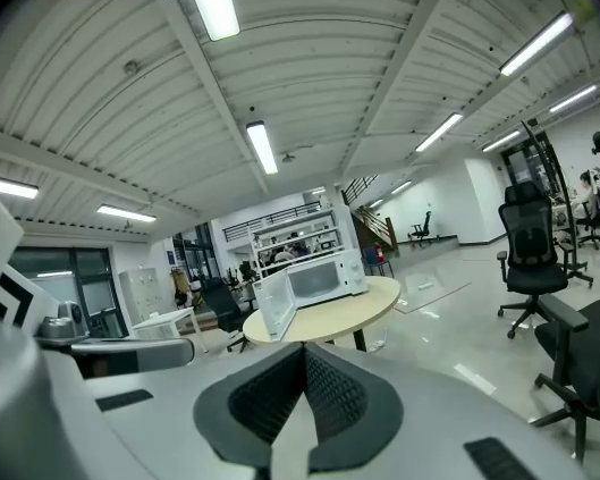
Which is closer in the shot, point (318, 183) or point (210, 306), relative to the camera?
point (210, 306)

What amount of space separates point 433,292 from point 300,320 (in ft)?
7.82

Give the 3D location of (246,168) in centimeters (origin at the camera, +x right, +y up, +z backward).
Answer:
(-98.6, 133.8, -304.9)

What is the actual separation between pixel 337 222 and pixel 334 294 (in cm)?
312.4

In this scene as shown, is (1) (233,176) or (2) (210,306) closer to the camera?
(2) (210,306)

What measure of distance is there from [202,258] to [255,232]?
2.24m

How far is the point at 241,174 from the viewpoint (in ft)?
10.42

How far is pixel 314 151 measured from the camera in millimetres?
3118

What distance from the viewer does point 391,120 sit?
251.2cm

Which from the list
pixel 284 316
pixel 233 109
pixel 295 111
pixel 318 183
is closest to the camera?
pixel 284 316

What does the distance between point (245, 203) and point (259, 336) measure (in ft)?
12.78

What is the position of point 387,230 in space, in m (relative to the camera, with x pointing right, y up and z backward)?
(2.650, 0.312, -4.892)

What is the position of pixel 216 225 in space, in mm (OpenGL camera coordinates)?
(-2334, 440, -4552)

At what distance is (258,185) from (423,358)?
4.12m

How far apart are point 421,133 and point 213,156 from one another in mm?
3912

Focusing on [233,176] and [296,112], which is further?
[233,176]

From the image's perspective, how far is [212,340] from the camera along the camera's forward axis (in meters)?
2.65

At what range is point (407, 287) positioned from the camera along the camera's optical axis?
2619mm

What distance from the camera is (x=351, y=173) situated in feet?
13.73

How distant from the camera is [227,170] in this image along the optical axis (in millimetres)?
2799

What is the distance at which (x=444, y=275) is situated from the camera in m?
2.52

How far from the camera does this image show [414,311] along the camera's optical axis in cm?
176.5

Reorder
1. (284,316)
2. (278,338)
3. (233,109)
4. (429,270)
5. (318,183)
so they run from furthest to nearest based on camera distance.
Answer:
(318,183) → (429,270) → (233,109) → (284,316) → (278,338)
